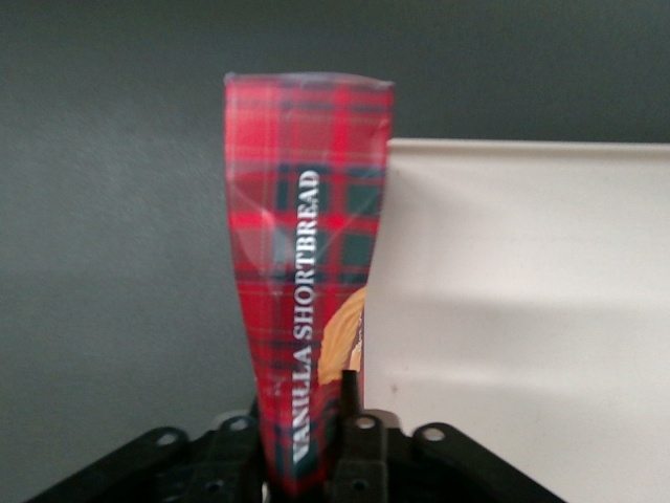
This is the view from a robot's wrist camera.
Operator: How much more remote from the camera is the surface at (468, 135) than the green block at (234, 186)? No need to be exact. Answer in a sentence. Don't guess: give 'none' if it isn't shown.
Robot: none
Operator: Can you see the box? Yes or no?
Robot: Yes
